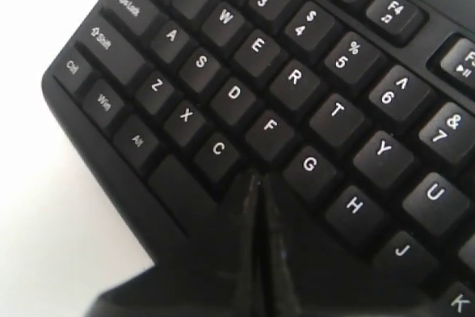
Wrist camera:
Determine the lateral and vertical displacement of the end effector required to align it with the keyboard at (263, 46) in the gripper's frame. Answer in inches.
Move 0.1 inches right and 1.8 inches up.
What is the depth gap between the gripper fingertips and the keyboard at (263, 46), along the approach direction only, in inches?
Around 1.8 inches to go.
